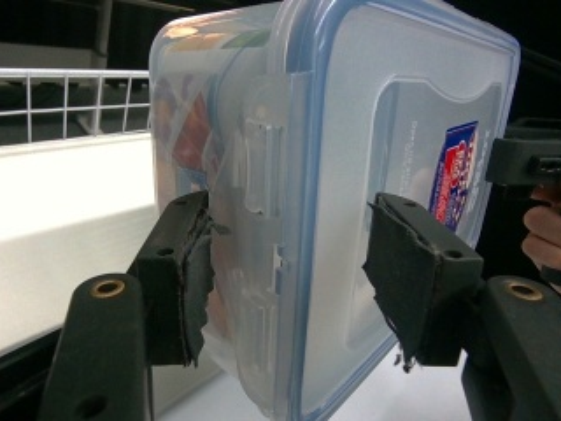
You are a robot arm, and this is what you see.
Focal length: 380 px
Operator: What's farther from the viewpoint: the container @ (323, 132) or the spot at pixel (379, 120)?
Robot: The spot at pixel (379, 120).
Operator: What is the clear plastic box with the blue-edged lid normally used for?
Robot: It is normally used for storing food or other small items.
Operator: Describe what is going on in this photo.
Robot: A clear plastic box with a clip-on lid is tilted on its side between two black gripper jaws. A white surface and a white wire rack are on the left, and part of a hand shows at the right edge. The background is mostly dark.
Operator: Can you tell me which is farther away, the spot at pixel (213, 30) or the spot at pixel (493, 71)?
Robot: The spot at pixel (493, 71).
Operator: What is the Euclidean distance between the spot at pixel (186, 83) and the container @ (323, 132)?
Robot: 2.2 inches.
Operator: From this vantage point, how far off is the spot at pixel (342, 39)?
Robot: 3.5 inches.
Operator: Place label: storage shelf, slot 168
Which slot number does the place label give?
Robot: The label gives slot 168.
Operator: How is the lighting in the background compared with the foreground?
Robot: The background is mostly dark, while the box and the white surfaces are brightly lit.
